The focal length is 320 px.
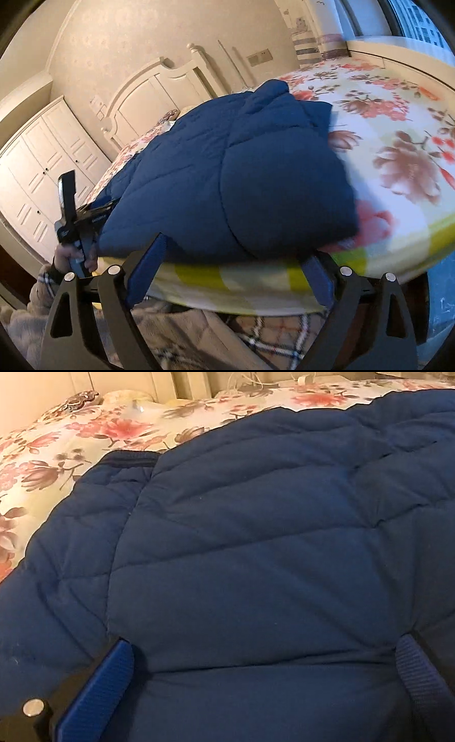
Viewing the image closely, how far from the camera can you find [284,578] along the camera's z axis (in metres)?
0.117

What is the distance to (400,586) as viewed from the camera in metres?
0.111

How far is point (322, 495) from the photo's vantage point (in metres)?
0.135

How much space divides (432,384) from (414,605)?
0.561m

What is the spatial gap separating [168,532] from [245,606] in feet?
0.176

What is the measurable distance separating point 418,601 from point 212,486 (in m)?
0.116

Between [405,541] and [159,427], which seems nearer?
[405,541]

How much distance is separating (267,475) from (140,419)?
1.327 ft

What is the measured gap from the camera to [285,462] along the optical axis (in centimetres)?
16.2

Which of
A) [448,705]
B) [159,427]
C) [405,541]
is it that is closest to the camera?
[448,705]

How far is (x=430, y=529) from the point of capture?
0.378 feet

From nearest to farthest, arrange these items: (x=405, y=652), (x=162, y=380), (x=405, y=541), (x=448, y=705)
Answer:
(x=448, y=705) → (x=405, y=652) → (x=405, y=541) → (x=162, y=380)

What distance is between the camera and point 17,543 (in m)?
0.240

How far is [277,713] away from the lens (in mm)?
96

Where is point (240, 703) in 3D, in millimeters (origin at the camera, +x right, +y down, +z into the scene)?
(4, 50, 101)

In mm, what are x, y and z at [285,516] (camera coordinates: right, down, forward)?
(24, -17, 132)

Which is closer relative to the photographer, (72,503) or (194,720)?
(194,720)

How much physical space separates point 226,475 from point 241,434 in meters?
0.049

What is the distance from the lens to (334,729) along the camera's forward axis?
0.296 ft

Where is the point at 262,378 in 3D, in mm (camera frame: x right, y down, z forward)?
(119, -695, 1087)

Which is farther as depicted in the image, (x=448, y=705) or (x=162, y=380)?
(x=162, y=380)

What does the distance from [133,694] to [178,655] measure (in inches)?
0.97

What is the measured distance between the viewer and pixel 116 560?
144 millimetres
